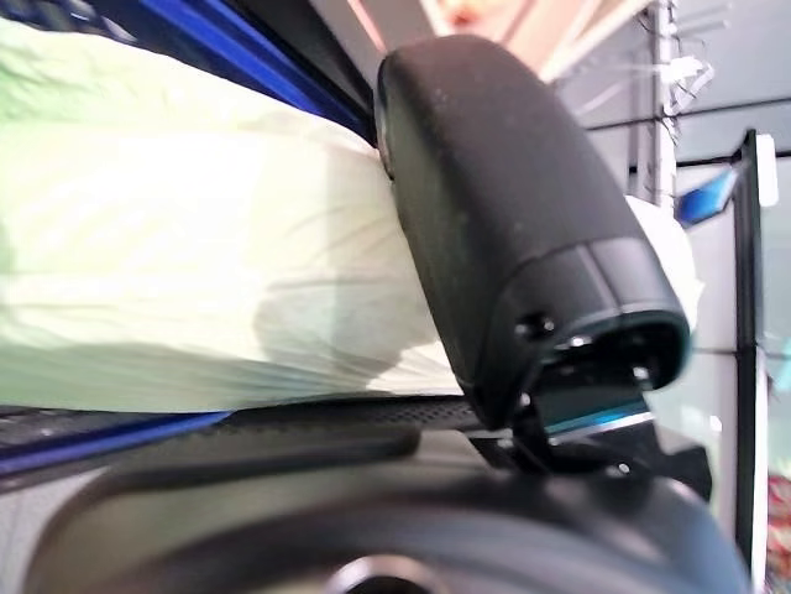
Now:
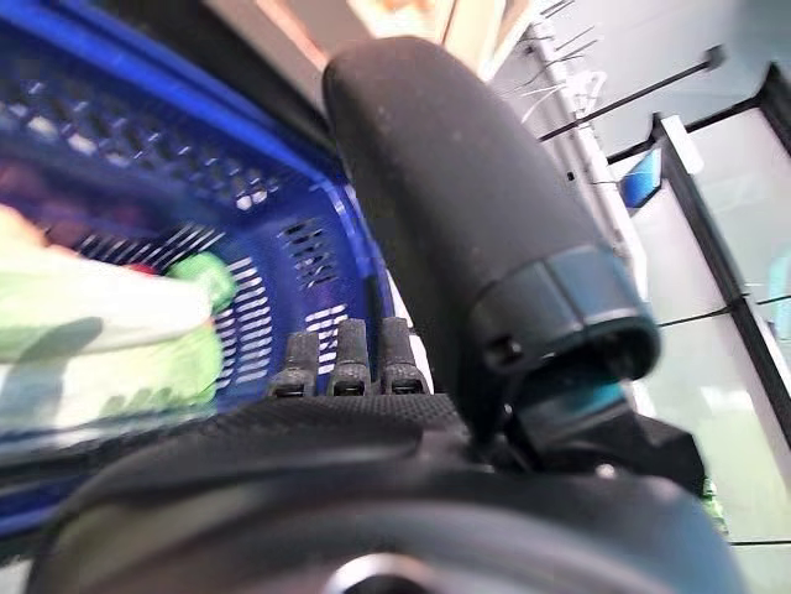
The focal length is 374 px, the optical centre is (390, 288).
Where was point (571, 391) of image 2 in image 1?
on the gripper
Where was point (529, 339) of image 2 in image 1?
on the gripper
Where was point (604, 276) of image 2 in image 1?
on the gripper
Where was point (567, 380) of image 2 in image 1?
on the gripper
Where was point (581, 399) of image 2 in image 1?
on the gripper
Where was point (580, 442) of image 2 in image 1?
on the gripper
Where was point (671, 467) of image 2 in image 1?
on the gripper
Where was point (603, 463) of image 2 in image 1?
on the gripper
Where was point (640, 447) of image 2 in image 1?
on the gripper
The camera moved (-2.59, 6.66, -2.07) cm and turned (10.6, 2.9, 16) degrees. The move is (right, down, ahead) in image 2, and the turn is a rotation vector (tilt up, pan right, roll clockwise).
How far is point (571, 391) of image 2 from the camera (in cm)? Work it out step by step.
In image 1: it moves with the camera, so can't triangulate
Depth ≈ 5.9 cm
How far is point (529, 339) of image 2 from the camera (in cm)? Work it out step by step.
In image 1: it moves with the camera, so can't triangulate
Depth ≈ 5.0 cm
